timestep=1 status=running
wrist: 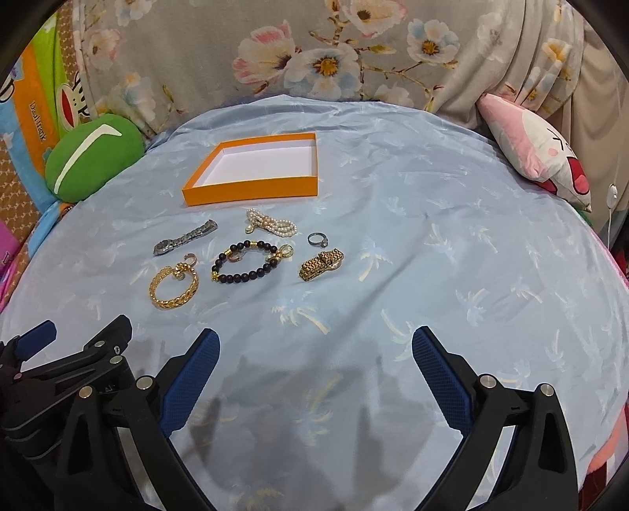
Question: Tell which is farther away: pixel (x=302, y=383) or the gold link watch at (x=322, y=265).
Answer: the gold link watch at (x=322, y=265)

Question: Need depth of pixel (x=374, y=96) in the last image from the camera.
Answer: 59.9 centimetres

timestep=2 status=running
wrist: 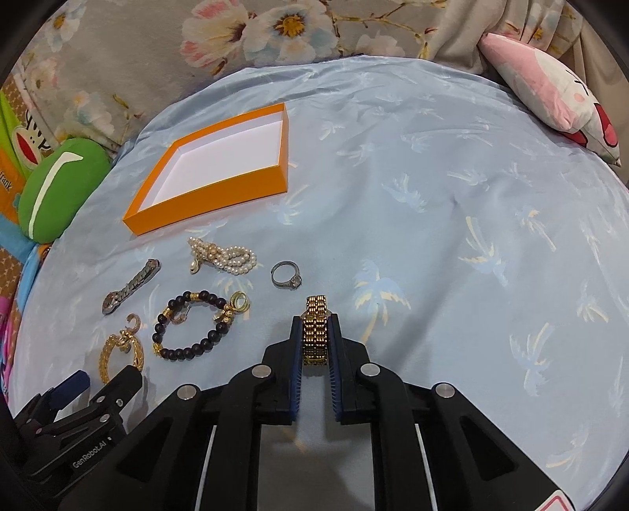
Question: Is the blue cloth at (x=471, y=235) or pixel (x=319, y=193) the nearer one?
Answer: the blue cloth at (x=471, y=235)

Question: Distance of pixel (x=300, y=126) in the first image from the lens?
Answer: 53.5 centimetres

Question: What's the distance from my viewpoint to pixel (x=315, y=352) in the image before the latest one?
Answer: 18.1 centimetres

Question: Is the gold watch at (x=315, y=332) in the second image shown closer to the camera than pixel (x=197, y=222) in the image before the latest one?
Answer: yes

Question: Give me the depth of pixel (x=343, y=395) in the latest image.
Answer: 7.0 centimetres

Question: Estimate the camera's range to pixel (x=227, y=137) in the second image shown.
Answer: 34.8 centimetres

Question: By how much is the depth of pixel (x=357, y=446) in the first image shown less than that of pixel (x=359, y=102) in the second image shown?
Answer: 19.7 centimetres

